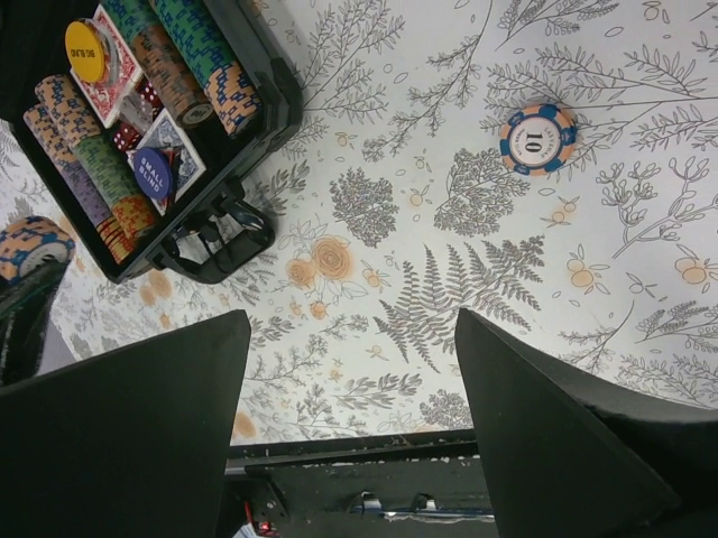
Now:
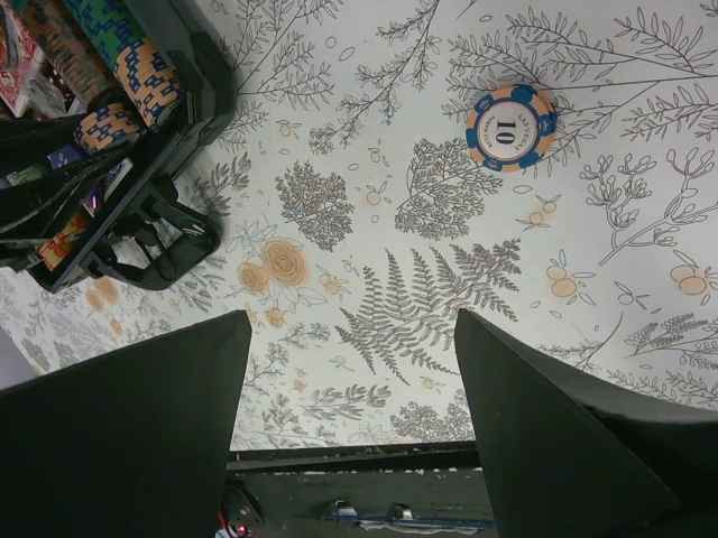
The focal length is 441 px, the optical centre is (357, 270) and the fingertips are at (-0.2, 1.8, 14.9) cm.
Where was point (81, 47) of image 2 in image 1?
[176, 69]
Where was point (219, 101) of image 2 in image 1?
[291, 113]
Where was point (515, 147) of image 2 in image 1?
[541, 155]
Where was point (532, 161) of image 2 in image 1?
[555, 167]
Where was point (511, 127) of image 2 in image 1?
[538, 138]
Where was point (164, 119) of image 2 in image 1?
[241, 128]
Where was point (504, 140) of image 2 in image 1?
[532, 149]
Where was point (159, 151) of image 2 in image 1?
[235, 155]
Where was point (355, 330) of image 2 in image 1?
[392, 320]
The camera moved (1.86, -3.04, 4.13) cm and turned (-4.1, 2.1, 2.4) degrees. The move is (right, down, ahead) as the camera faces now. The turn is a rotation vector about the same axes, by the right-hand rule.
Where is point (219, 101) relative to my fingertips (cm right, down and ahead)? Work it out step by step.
Match in image 1: (291, 113)
Lens distortion: small
Without the rotation = (291, 113) rotated by (4.1, -2.1, -2.4) degrees = (265, 79)
Disparity in x = 265 - 219 = 46 px
Pixels from centre = 265 - 357 = -92 px
Depth = (focal length * move right - pixels from centre * move ahead) / disparity = (441 * 1.86 - (-92) * 4.13) / 46 = (820.26 - (-379.96)) / 46 = 1200.22 / 46 = 26.1 cm
Right of the camera = (x - centre x) * depth / focal length = (219 - 357) * 26.1 / 441 = -8.2 cm
Down from the camera = (y - centre y) * depth / focal length = (101 - 270) * 26.1 / 441 = -10.0 cm
From the fingertips = (right, down, depth) - fingertips = (-8.2, -10.0, 26.1) - (-0.2, 1.8, 14.9) = (-8.0, -11.8, 11.2) cm
Between the fingers? no
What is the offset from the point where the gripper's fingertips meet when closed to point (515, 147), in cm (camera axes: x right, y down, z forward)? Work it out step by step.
Match in image 1: (541, 155)
Lens distortion: small
Without the rotation = (541, 155) rotated by (4.1, -2.1, -2.4) degrees = (520, 115)
Disparity in y = 115 - 147 = -32 px
Pixels from centre = 115 - 270 = -155 px
Depth = (focal length * move down - pixels from centre * move ahead) / disparity = (441 * (-3.04) - (-155) * 4.13) / (-32) = (-1340.64 - (-640.15)) / (-32) = -700.49 / (-32) = 21.9 cm
Right of the camera = (x - centre x) * depth / focal length = (515 - 357) * 21.9 / 441 = 7.8 cm
Down from the camera = (y - centre y) * depth / focal length = (147 - 270) * 21.9 / 441 = -6.1 cm
From the fingertips = (right, down, depth) - fingertips = (7.8, -6.1, 21.9) - (-0.2, 1.8, 14.9) = (8.0, -7.9, 7.0) cm
Between the fingers? no
